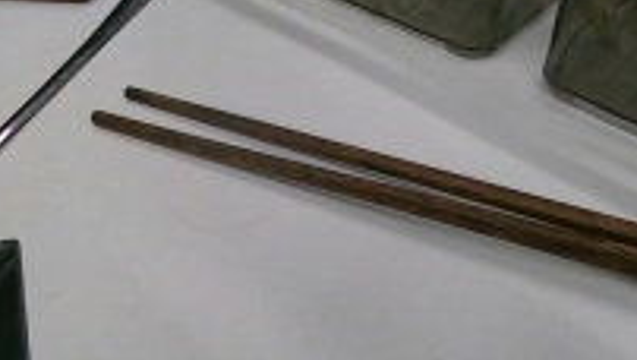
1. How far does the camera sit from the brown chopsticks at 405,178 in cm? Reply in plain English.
It's roughly 20 centimetres from the lens.
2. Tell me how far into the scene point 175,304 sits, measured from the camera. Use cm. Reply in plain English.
Its depth is about 17 centimetres.
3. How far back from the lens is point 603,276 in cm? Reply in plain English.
Maybe 17 centimetres.
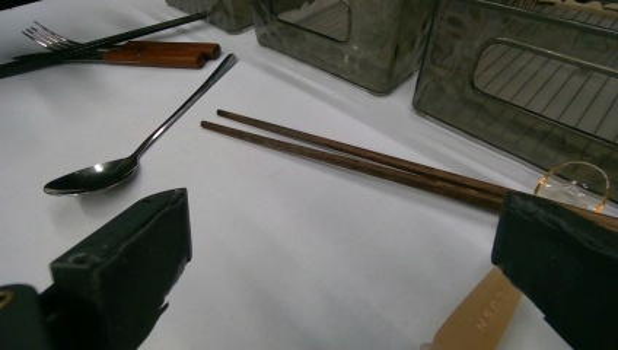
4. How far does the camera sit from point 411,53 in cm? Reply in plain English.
It's roughly 23 centimetres from the lens.
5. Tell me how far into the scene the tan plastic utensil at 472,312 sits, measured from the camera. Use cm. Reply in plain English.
Its depth is about 12 centimetres.
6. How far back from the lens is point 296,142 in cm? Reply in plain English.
Maybe 21 centimetres.
